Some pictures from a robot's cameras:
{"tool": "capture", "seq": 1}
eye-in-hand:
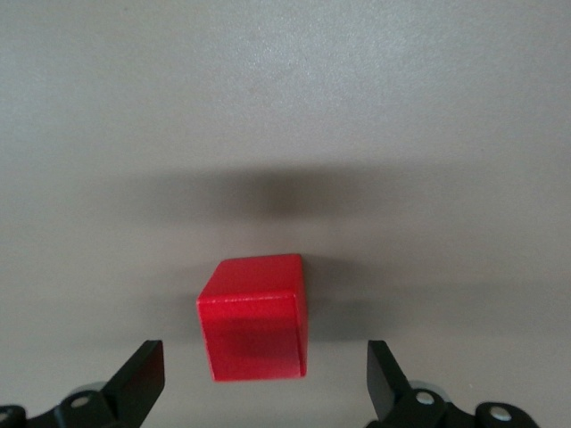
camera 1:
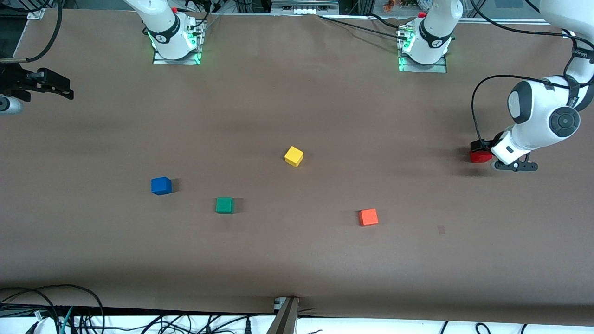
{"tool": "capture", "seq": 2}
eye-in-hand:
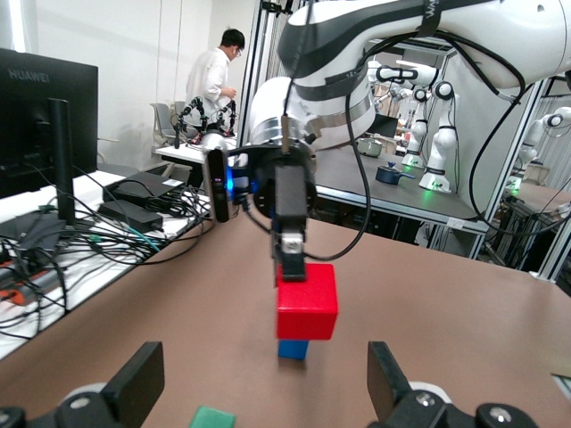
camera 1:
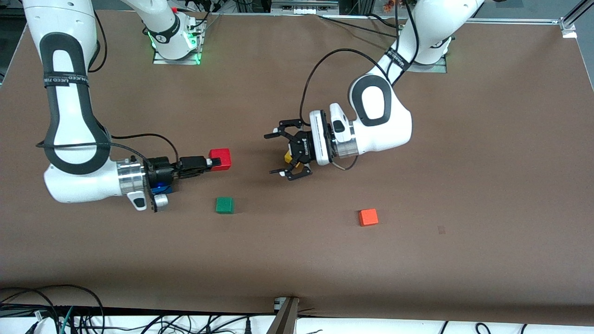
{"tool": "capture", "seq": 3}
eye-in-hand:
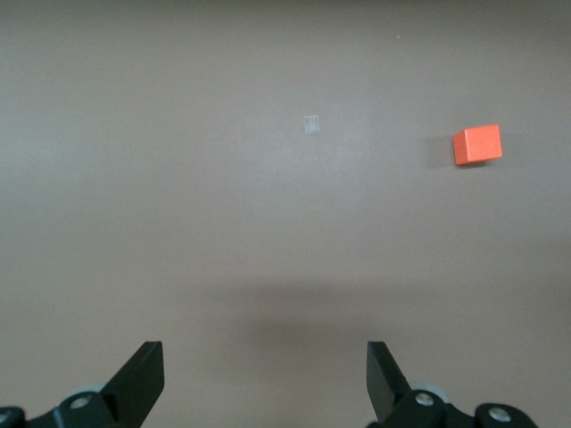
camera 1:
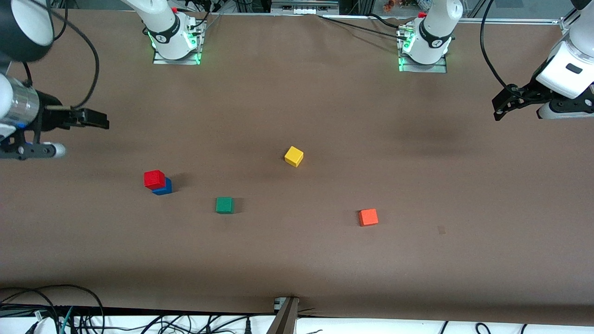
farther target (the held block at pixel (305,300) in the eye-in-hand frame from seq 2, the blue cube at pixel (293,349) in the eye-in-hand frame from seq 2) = the blue cube
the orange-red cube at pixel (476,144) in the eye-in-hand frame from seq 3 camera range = 504 mm
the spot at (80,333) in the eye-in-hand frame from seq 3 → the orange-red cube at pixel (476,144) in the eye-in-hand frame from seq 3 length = 737 mm
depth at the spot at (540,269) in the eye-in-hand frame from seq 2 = 1224 mm
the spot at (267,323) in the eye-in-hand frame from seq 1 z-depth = 162 mm
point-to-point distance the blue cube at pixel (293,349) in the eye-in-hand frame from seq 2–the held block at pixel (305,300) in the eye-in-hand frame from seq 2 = 261 mm
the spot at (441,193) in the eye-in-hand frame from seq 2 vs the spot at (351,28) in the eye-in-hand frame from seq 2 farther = the spot at (441,193) in the eye-in-hand frame from seq 2
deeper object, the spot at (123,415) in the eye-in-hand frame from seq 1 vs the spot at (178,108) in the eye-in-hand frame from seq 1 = the spot at (178,108) in the eye-in-hand frame from seq 1
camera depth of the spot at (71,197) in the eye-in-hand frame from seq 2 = 877 mm
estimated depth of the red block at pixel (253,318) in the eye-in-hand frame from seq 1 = 162 mm
